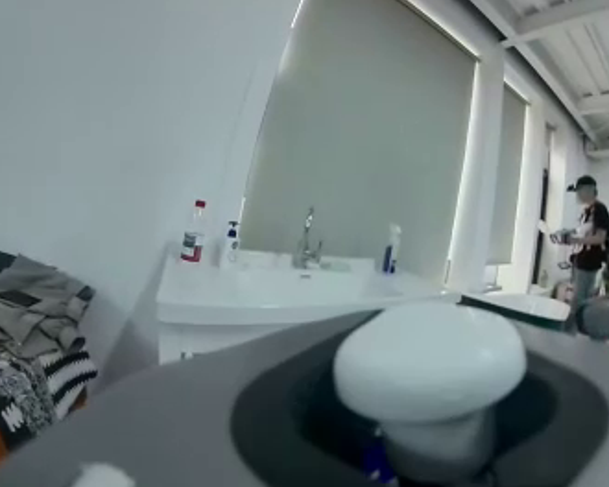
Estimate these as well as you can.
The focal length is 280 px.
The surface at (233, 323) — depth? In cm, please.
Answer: Roughly 70.3 cm from the viewpoint.
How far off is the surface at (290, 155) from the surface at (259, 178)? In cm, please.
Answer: Around 18.8 cm.
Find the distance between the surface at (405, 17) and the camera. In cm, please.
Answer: It's 138.6 cm away.
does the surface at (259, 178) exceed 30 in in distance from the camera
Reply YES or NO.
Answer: YES
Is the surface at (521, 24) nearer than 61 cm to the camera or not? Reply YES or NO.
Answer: NO
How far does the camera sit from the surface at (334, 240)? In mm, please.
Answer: I'd estimate 1558 mm.
